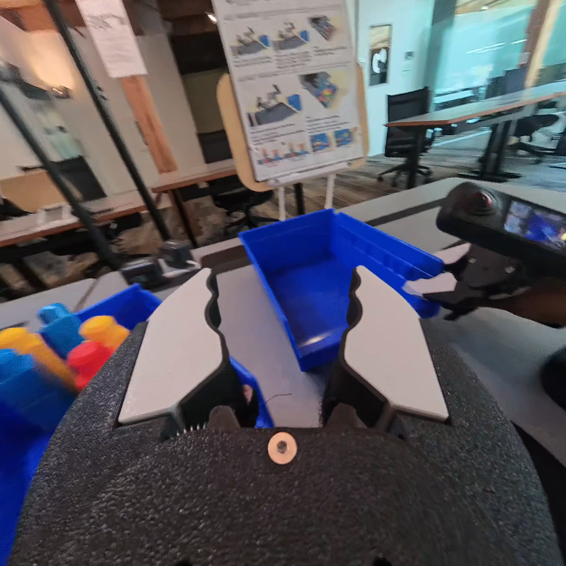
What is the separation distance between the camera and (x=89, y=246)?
5.785 ft

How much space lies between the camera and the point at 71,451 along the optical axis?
0.175ft

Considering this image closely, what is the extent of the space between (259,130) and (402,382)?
59.0 cm

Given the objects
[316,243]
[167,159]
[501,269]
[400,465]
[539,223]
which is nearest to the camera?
[400,465]

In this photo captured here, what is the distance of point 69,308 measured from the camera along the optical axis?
21.15 inches

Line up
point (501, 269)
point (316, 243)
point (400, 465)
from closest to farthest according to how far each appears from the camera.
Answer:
point (400, 465) → point (501, 269) → point (316, 243)

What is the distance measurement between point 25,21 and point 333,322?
25.877ft

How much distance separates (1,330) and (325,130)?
842 millimetres

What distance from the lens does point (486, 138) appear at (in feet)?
14.096

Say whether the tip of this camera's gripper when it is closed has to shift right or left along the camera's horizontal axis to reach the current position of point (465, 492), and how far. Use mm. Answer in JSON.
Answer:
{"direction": "right", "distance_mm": 34}

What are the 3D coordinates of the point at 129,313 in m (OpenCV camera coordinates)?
(-0.235, 0.047, 0.364)

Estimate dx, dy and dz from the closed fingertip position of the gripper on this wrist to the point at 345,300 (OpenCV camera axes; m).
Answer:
(0.107, 0.039, 0.268)

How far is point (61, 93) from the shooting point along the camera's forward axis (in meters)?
4.686

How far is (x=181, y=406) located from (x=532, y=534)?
0.243 ft

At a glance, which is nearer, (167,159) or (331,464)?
(331,464)

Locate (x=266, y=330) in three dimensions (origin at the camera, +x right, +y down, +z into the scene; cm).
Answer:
(-2.7, 7.6, 38.5)

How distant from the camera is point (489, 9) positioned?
3.901 meters

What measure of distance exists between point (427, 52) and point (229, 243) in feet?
20.576

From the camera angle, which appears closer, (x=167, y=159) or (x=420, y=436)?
(x=420, y=436)

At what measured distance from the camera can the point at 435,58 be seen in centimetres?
431.1

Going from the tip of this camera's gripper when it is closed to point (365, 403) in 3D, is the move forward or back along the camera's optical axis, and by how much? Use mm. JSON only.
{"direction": "back", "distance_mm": 77}

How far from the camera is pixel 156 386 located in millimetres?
66

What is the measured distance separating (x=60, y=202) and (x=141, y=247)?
130.9 centimetres

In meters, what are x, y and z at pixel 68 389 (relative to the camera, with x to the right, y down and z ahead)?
(-0.242, 0.121, 0.268)

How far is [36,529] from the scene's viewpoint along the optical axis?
0.043m

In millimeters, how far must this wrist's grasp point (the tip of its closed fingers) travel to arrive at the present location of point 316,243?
399

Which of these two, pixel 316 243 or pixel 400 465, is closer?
pixel 400 465
